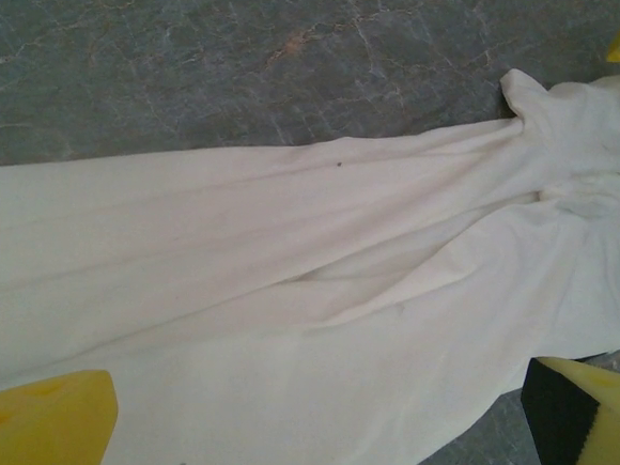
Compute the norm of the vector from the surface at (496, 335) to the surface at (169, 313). 21.8 cm.
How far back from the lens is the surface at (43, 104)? 20.1 cm.
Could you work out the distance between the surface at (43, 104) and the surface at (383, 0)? 25.5 cm.
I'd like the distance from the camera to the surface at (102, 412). 9.0 cm.
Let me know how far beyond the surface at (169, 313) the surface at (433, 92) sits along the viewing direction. 12.1 cm.
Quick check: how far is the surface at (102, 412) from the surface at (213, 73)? 20.4 cm.
